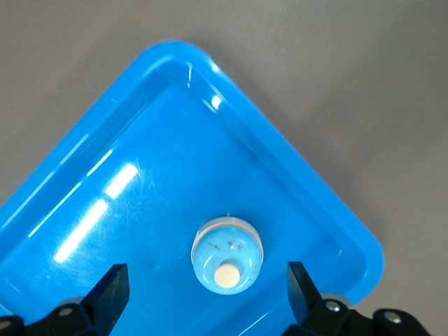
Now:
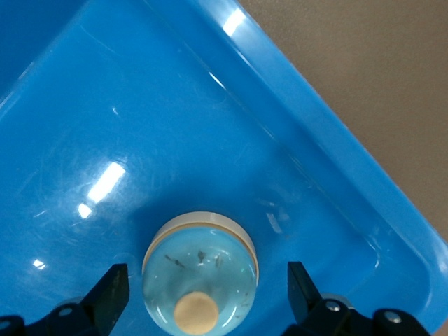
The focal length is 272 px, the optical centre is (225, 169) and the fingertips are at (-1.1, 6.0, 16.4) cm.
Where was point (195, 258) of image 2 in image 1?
[226, 244]
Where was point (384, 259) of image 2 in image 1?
[343, 248]
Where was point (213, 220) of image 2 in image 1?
[234, 222]
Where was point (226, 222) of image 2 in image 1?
[242, 222]
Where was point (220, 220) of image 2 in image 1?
[238, 222]
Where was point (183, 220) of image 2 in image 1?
[216, 222]
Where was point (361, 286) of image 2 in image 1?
[329, 266]
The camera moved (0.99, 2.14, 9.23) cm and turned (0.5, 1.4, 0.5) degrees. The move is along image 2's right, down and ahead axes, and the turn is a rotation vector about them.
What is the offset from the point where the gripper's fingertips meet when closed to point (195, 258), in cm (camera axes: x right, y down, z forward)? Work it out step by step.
In image 1: (226, 244)
Lens distortion: small
Without the rotation = (226, 244) rotated by (-0.5, -1.4, -0.5) degrees = (220, 247)
Shift in x = 220 - 195 = 25 px
Pixels from centre = 220 - 225 = -5 px
Depth = (focal length × move right - pixels from centre × move ahead) / shift = (272 × 0.99 - (-5) × 9.23) / 25 = (269.28 - (-46.15)) / 25 = 315.43 / 25 = 12.6 cm
Right of the camera = (x - centre x) × depth / focal length = (195 - 225) × 12.6 / 272 = -1.4 cm
Down from the camera = (y - centre y) × depth / focal length = (258 - 169) × 12.6 / 272 = 4.1 cm
From the fingertips = (right, down, depth) - fingertips = (-1.4, 4.1, 12.6) - (-1.1, 6.0, 16.4) = (-0.3, -1.9, -3.8) cm
Between the fingers? no
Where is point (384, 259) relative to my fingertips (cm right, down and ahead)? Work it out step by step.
In image 1: (343, 248)
Lens distortion: small
Without the rotation = (343, 248) rotated by (-0.5, -1.4, -0.5) degrees = (336, 249)
Shift in x = 336 - 384 = -48 px
Pixels from centre = 336 - 225 = 111 px
Depth = (focal length × move right - pixels from centre × move ahead) / shift = (272 × 0.99 - 111 × 9.23) / (-48) = (269.28 - 1024.53) / (-48) = -755.25 / (-48) = 15.7 cm
Right of the camera ≈ 9.4 cm
Down from the camera ≈ 5.2 cm
From the fingertips = (right, down, depth) - fingertips = (9.4, 5.2, 15.7) - (-1.1, 6.0, 16.4) = (10.5, -0.8, -0.7) cm
Between the fingers? no
